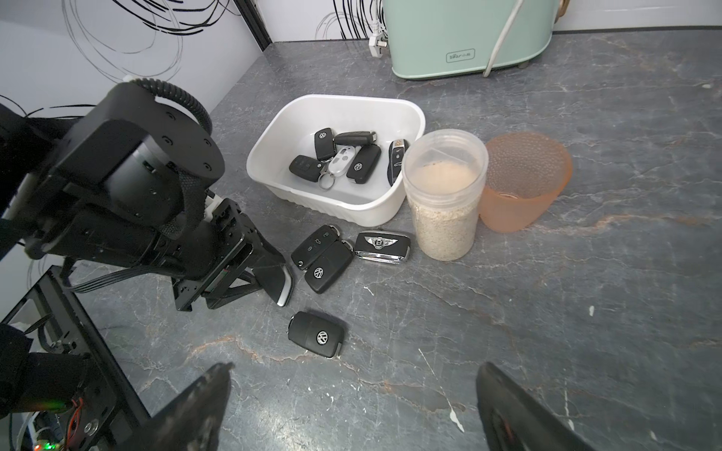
Ignore everything else; how wide is the translucent cup at (x=445, y=165)?
Answer:
5.7 cm
camera to the black VW key at (x=327, y=268) distance pls
Answer:
31.1 cm
Does a 2 cm opening suffice to grasp the black VW key at (x=327, y=268) across its width? Write 1 for yes and 0 for no.
Answer:
0
What's the camera's distance to the translucent cup at (x=445, y=165)?
Answer:
20.0 cm
how long is the thing, the translucent cup at (x=445, y=165)
Answer:
12.5 cm
